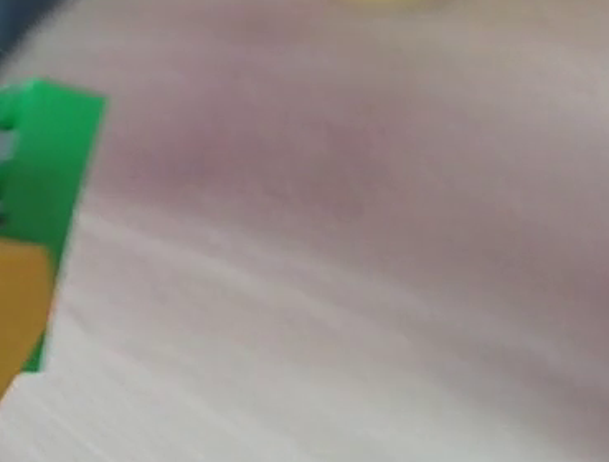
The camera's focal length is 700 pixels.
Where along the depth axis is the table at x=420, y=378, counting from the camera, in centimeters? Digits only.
20.8
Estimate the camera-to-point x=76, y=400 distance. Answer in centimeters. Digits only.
27.8
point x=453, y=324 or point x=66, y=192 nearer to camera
point x=66, y=192
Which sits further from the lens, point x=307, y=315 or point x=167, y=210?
point x=167, y=210
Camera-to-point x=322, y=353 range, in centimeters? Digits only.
22.7
